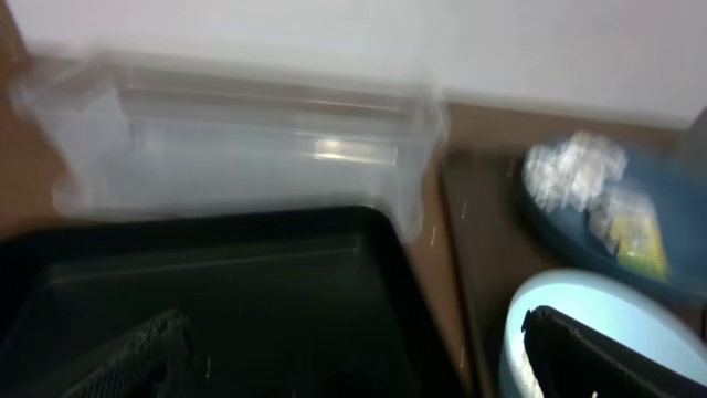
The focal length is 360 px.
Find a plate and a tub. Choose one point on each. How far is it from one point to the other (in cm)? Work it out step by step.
Plate: at (663, 221), depth: about 36.4 cm
Tub: at (244, 139), depth: about 29.0 cm
Offset in the image plane: about 41.1 cm
Depth offset = 36.4 - 29.0 = 7.4 cm
Distance = sqrt(offset in the image plane^2 + depth offset^2) = sqrt(41.1^2 + 7.4^2) = 41.8 cm
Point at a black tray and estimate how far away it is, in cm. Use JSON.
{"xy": [221, 289], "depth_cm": 26.5}
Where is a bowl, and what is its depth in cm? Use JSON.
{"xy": [616, 314], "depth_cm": 23.4}
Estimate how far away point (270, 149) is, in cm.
29.5
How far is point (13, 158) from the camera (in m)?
0.364
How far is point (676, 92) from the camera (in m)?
0.563
